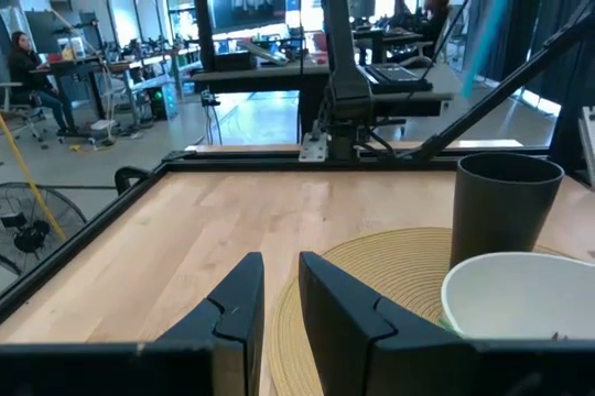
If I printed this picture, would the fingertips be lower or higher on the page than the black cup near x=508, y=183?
Lower.

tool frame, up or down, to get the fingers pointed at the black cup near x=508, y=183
Down.

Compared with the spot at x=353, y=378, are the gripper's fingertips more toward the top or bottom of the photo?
Top.

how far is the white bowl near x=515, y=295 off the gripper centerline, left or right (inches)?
8.5in right.

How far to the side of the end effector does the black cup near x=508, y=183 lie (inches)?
8.0in right.

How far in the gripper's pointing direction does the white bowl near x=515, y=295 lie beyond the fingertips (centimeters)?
Approximately 15.6cm.

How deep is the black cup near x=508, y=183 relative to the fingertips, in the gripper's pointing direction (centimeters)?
Approximately 17.9cm.

